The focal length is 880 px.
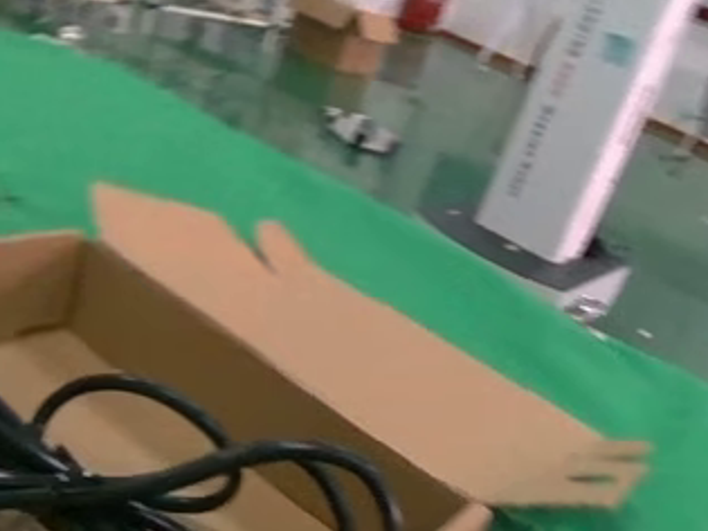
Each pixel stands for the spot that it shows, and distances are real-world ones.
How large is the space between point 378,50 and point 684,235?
96.08 inches

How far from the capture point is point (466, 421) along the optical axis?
468mm

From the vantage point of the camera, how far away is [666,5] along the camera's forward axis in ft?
7.438

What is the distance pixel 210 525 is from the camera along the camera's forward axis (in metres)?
0.361

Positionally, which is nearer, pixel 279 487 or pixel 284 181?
pixel 279 487

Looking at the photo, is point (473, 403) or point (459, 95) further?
point (459, 95)

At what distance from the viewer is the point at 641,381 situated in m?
0.635

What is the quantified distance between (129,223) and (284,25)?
5.778 m

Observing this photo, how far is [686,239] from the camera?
177.26 inches

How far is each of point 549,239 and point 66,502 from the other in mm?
2334

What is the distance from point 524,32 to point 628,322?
3.770 metres

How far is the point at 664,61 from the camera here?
244.7 centimetres

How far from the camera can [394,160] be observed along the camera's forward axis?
4203 mm

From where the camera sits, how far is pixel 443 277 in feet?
2.276

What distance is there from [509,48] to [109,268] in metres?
6.390

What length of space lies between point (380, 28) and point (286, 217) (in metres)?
5.324

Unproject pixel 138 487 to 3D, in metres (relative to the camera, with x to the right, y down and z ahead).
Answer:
(-0.071, 0.073, 0.292)

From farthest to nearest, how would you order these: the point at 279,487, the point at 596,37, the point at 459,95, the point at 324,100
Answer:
the point at 459,95 → the point at 324,100 → the point at 596,37 → the point at 279,487

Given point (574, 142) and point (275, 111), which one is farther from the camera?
point (275, 111)

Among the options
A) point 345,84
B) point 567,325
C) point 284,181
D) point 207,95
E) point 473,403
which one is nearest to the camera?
point 473,403

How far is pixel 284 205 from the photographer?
28.77 inches

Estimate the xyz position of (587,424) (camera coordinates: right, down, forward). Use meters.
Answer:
(0.147, 0.099, 0.547)

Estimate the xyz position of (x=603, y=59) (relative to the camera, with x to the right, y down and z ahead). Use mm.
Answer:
(679, -560, 2368)
